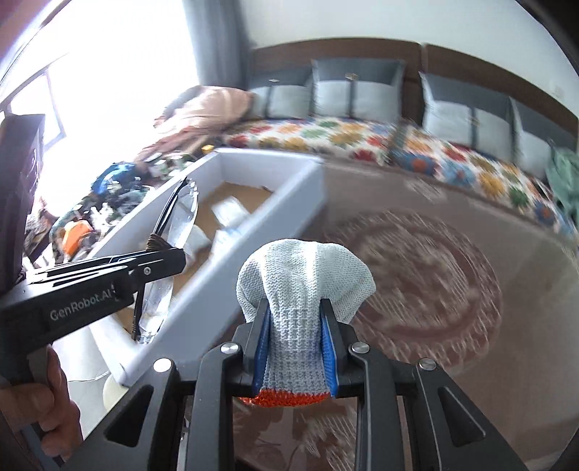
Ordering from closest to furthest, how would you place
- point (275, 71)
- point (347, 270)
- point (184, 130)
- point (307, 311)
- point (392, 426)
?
point (392, 426) < point (307, 311) < point (347, 270) < point (184, 130) < point (275, 71)

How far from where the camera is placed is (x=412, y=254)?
35.7 cm

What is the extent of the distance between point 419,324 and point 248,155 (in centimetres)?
49.7

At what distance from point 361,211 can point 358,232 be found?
6.8 cm

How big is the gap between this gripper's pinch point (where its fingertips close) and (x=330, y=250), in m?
0.04

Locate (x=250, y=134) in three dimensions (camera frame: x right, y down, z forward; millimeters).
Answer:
(-244, -659, 1149)

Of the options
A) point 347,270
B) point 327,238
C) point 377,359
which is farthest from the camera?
point 327,238

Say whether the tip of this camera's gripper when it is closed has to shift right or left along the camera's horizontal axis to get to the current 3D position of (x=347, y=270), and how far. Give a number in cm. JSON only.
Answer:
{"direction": "right", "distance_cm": 3.2}

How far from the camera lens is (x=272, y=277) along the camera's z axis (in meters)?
0.12

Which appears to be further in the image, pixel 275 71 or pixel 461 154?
pixel 275 71

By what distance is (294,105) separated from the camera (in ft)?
4.05

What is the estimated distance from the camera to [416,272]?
0.33 meters

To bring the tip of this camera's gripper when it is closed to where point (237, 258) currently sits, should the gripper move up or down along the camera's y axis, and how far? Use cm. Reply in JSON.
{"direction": "up", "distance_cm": 2.4}

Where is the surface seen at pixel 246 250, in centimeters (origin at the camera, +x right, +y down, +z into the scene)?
(-6.4, 0.2, 30.3)

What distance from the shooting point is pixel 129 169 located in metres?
0.87

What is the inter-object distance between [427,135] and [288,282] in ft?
4.16

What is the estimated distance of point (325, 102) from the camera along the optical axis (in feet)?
3.85

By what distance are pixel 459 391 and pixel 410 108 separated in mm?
1494

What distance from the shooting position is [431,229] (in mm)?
392

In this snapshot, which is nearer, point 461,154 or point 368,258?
point 368,258

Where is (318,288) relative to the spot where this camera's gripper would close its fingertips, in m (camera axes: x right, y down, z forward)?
(0.012, -0.016, -0.017)

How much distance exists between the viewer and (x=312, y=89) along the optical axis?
3.926 ft

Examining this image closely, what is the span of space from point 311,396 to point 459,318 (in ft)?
0.99

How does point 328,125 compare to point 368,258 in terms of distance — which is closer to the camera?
point 368,258

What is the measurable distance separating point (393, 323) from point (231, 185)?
0.53 meters

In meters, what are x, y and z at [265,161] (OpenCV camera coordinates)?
(-0.065, -0.202, 0.485)

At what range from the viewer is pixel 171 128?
1.09 m
